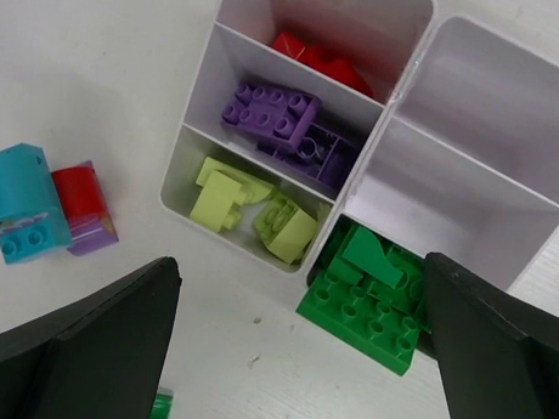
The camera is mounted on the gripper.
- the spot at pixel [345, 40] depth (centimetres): 29.2
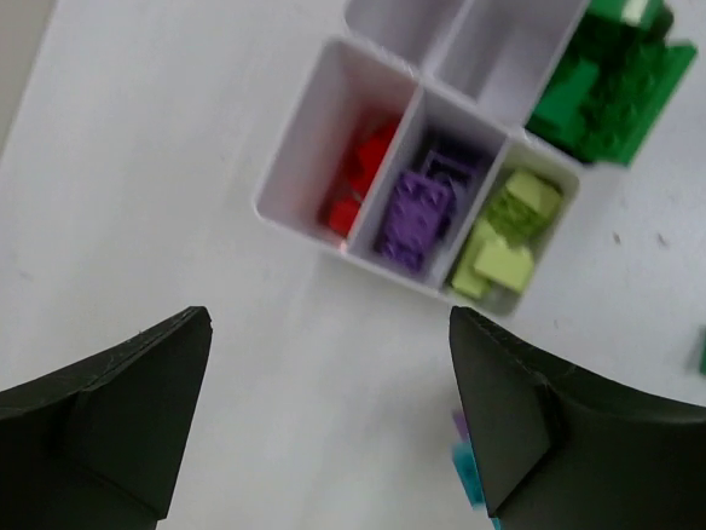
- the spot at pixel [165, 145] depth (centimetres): 38.4
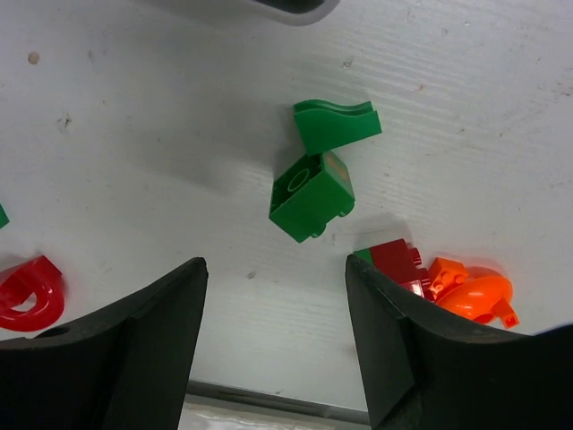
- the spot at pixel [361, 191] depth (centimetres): 17.3
